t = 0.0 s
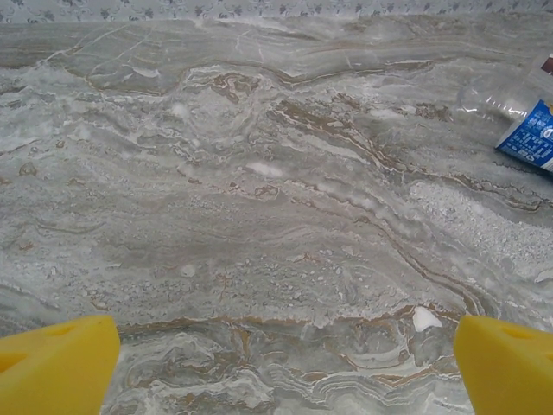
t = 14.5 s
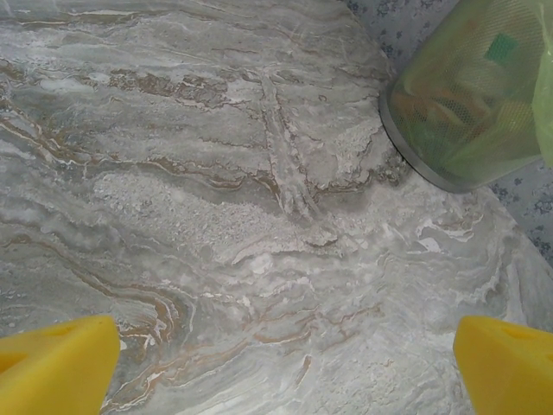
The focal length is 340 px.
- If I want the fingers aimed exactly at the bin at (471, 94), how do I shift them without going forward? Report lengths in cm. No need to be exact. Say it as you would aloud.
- Twenty-two centimetres right, two centimetres up.
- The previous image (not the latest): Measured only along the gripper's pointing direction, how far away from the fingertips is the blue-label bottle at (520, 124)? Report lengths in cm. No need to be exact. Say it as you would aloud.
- Twenty-four centimetres.
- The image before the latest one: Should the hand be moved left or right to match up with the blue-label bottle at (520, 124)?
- Right.
